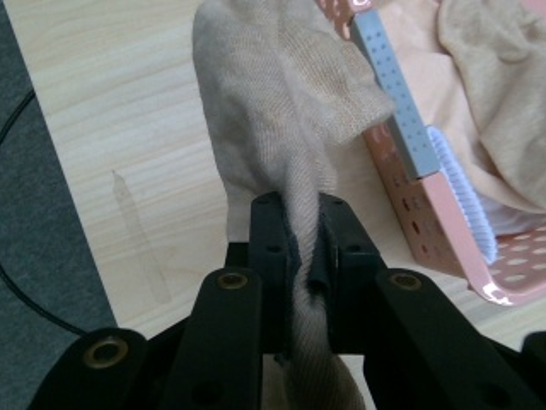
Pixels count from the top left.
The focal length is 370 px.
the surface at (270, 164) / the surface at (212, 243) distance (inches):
6
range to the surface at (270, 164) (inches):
4
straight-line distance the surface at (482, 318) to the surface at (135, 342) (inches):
10
